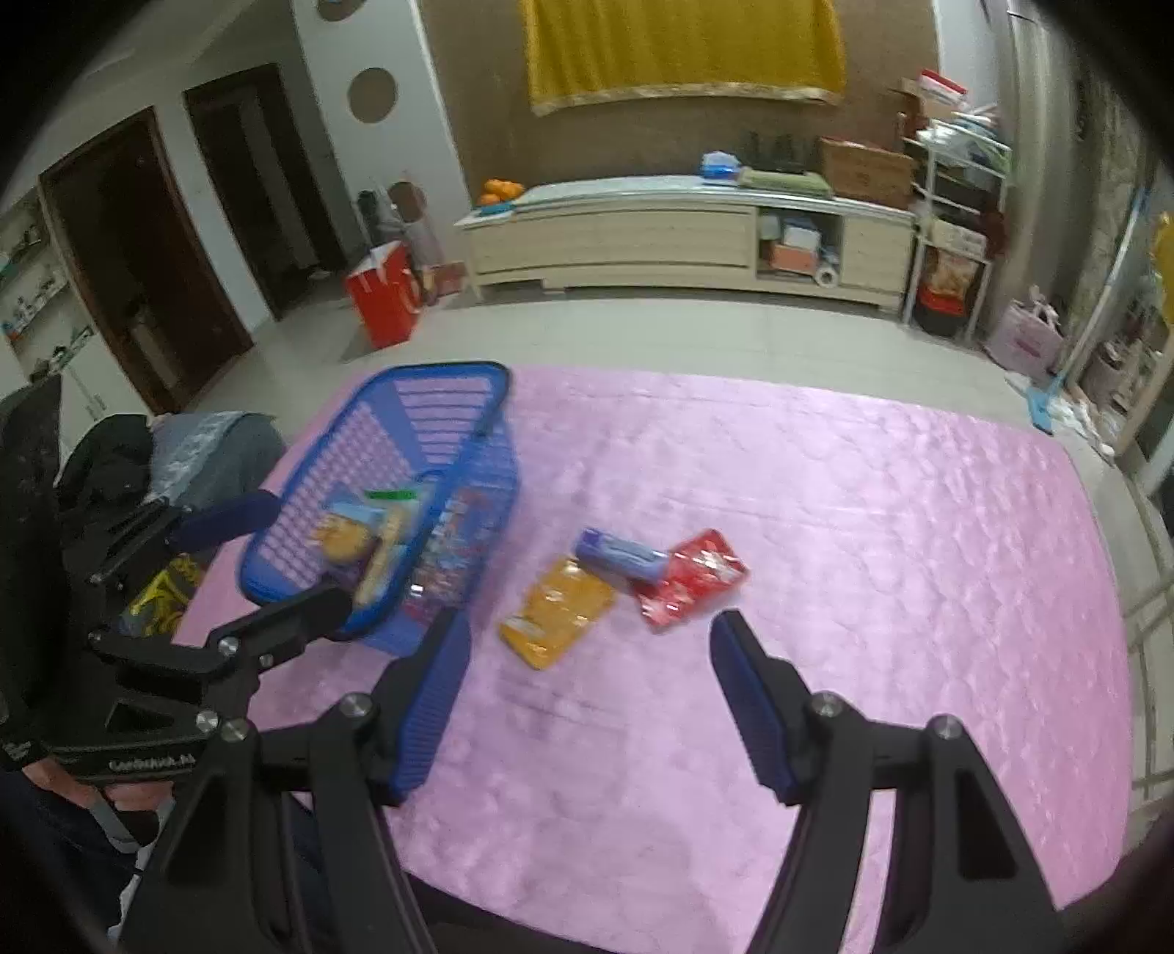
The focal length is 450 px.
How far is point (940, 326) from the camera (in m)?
1.151
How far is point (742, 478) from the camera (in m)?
0.410
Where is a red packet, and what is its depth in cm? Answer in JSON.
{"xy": [703, 564], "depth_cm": 35.3}
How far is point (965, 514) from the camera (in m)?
0.332
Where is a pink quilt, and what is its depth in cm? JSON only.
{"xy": [927, 561], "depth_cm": 31.5}
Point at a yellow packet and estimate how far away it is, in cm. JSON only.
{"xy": [569, 597], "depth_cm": 35.3}
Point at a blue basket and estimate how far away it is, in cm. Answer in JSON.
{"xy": [422, 422], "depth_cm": 43.9}
